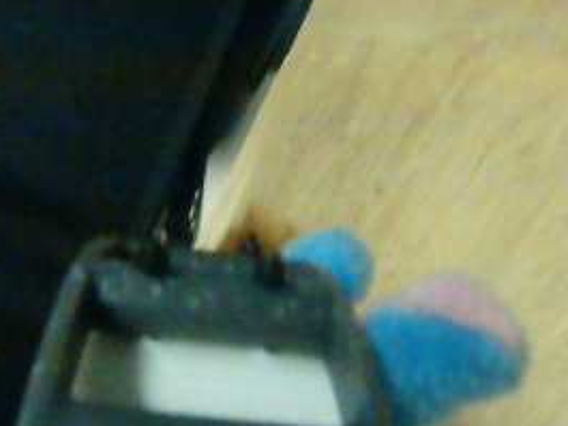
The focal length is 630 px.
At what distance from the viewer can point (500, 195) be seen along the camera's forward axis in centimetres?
26.4

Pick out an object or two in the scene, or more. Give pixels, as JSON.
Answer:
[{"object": "blue toy", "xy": [434, 356]}]

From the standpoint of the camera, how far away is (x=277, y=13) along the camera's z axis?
56.2 cm

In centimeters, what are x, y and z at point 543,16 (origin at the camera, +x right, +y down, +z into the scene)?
(9.9, -7.6, 28.7)

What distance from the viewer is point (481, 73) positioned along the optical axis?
0.307m

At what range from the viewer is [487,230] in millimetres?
262

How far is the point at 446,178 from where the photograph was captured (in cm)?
29.6

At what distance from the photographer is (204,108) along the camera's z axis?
554 mm

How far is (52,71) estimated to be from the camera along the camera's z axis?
1.642 feet

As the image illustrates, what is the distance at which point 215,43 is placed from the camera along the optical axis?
21.55 inches

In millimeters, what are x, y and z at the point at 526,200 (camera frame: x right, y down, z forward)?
(83, -3, 252)
